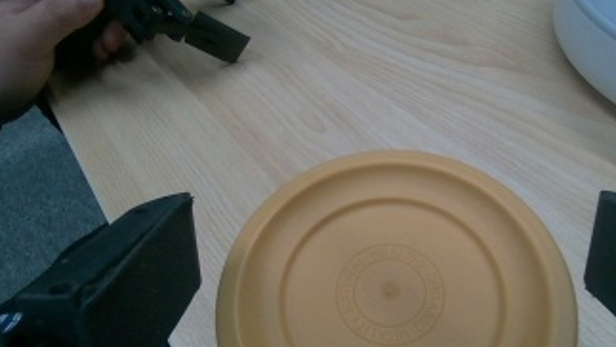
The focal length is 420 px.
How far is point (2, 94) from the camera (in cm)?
26.7
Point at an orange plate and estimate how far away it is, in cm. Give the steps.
Location: (397, 302)
Endpoints: (222, 279), (569, 279)
Span in pixels = 569 - 222 = 347 px
Physical span: about 7.7 cm
Depth = focal length * physical span / span in pixels = 420 * 7.7 / 347 = 9.3 cm
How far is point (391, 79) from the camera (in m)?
0.28
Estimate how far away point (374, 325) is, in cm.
9.3
